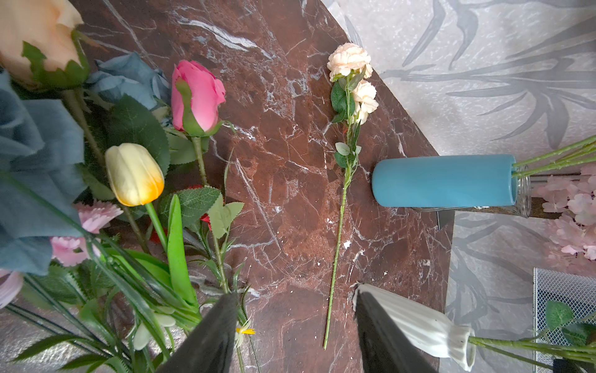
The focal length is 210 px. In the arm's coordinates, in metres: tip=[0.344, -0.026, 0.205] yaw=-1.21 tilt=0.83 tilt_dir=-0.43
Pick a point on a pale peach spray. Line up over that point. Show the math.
Pale peach spray: at (350, 65)
Where the gripper would land: (201, 244)
Error right in the image ~ 0.211 m
Error up in the image ~ 0.253 m
Image right, in the arm's axes = (cos(yaw), sin(yaw)) = (cos(-1.21), sin(-1.21)) = (0.353, -0.936)
Image up, in the arm's axes = (-sin(yaw), cos(yaw)) = (0.936, 0.353)
Move = error right * image right + error up * image up = 0.211 * (0.353, -0.936) + 0.253 * (0.936, 0.353) = (0.311, -0.108) m
New position = tip + move = (0.344, -0.026) + (0.311, -0.108) = (0.655, -0.134) m
Distance to move = sqrt(0.311**2 + (-0.108)**2) = 0.329 m
Lined up to begin with (within 0.02 m)? 0.329 >= 0.02, so no
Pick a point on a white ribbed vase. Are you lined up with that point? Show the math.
White ribbed vase: at (425, 326)
Where the gripper would land: (201, 244)
Error right in the image ~ 0.289 m
Error up in the image ~ -0.130 m
Image right, in the arm's axes = (cos(yaw), sin(yaw)) = (cos(-1.21), sin(-1.21)) = (0.353, -0.936)
Image up, in the arm's axes = (-sin(yaw), cos(yaw)) = (0.936, 0.353)
Move = error right * image right + error up * image up = 0.289 * (0.353, -0.936) + (-0.130) * (0.936, 0.353) = (-0.020, -0.316) m
New position = tip + move = (0.344, -0.026) + (-0.020, -0.316) = (0.324, -0.342) m
Distance to move = sqrt((-0.020)**2 + (-0.316)**2) = 0.317 m
Lined up (within 0.02 m)? 0.317 >= 0.02, so no
